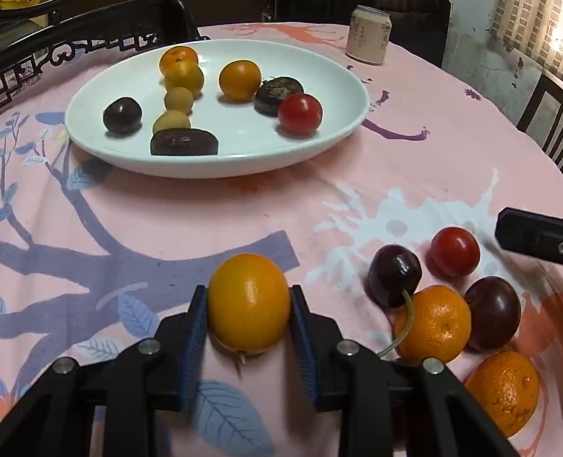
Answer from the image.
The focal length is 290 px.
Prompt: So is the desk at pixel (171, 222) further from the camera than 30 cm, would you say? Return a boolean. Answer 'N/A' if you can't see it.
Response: False

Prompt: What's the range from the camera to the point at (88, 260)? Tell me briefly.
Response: About 13.0 cm.

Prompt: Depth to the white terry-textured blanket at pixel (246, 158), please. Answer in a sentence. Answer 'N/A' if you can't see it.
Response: N/A

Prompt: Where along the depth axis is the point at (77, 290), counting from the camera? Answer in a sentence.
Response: Its depth is about 11.8 cm.

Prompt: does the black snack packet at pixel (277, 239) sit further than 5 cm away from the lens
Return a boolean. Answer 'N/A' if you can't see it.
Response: N/A

